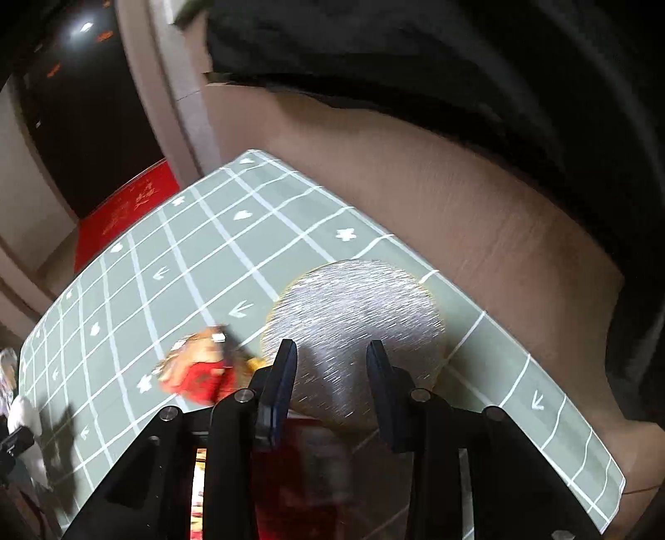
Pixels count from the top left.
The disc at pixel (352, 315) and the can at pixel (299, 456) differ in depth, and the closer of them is the can.
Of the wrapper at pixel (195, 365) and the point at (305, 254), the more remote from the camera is the point at (305, 254).
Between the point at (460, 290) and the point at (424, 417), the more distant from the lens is the point at (460, 290).
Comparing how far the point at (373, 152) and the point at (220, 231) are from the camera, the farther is the point at (220, 231).
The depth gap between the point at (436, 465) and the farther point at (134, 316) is 13 cm.
